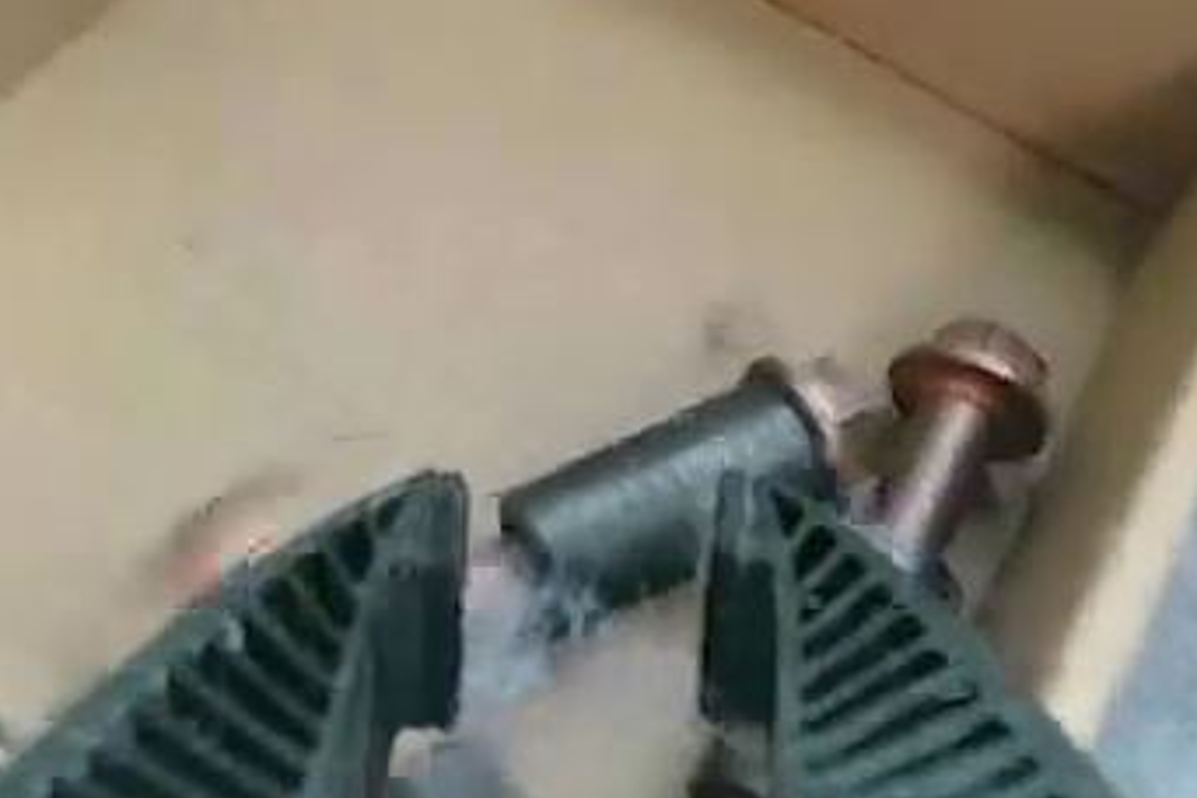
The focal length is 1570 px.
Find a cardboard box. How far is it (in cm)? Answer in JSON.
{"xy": [404, 5], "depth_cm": 22.7}
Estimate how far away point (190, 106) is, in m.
0.211
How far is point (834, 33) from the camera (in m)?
0.234
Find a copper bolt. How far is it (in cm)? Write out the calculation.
Location: (964, 390)
Edge pixels: (880, 497), (1023, 344)
Apparent span = sqrt((1023 - 880)^2 + (497 - 344)^2) = 209 px
Real span ≈ 2.5 cm
Distance = focal length * real span / apparent span = 1570 * 2.5 / 209 = 18.8 cm
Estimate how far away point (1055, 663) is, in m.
0.135
